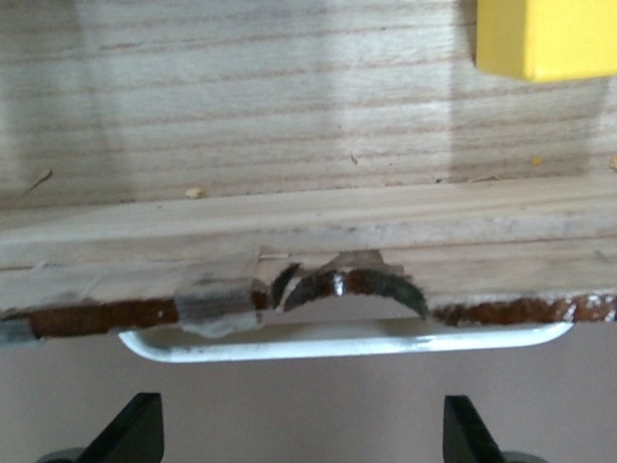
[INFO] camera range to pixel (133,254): 7 in
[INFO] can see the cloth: no
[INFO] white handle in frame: yes
